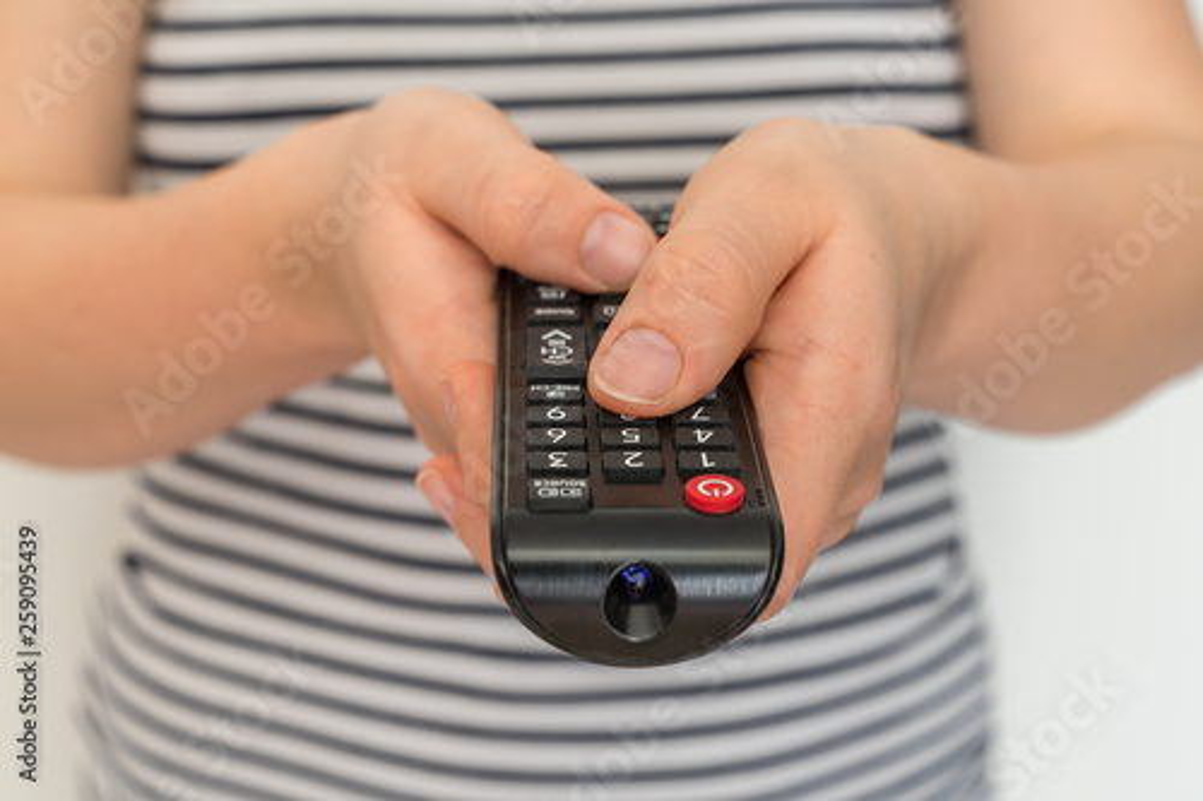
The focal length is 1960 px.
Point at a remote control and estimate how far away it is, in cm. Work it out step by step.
Location: (621, 499)
Opposite edges: (506, 273), (703, 653)
Size in pixels = sqrt((703 - 506)^2 + (653 - 273)^2) = 428 px
True size ≈ 7.4 cm
Depth = focal length * true size / size in pixels = 1960 * 7.4 / 428 = 33.9 cm
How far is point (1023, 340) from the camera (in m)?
0.462
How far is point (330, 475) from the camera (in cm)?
50.2
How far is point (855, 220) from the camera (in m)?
0.380
